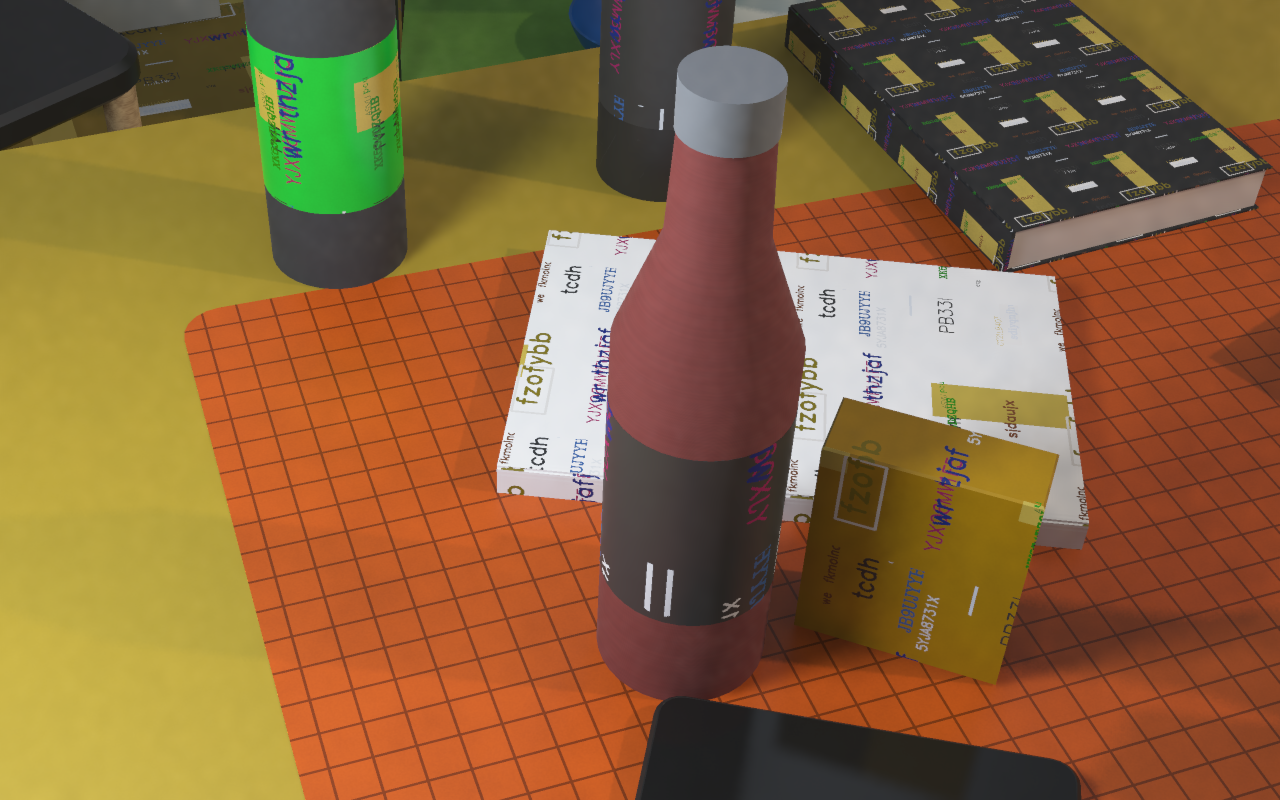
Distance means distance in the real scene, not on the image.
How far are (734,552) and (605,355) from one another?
0.591 feet

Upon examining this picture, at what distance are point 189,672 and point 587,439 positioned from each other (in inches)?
6.85

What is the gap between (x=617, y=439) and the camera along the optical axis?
1.793 ft

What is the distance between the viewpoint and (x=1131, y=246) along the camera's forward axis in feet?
2.688

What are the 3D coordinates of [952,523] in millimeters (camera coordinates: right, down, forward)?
(102, 40, 578)

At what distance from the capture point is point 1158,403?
73.7cm

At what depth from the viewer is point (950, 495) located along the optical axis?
0.571m

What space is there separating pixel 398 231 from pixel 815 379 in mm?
196

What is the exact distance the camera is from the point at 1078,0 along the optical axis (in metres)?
0.994

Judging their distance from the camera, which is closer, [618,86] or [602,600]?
[602,600]

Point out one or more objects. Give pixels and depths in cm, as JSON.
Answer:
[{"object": "box", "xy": [921, 538], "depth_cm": 58.7}]

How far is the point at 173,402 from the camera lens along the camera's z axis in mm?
710

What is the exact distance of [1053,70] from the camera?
2.912ft

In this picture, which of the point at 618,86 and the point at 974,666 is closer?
the point at 974,666

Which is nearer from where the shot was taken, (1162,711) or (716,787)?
(716,787)

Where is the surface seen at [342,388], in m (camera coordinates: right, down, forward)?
(-0.122, -0.005, 0.720)

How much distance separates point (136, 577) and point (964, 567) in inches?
11.63

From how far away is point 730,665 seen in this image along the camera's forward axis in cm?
60.1
